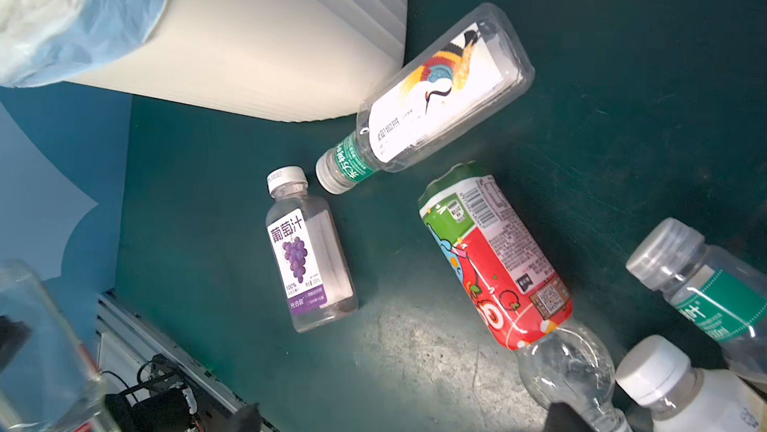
Could you tell me how long the white cap at column 655, row 363 is in the real world (m)? Format: JSON
Answer: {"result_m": 0.039}
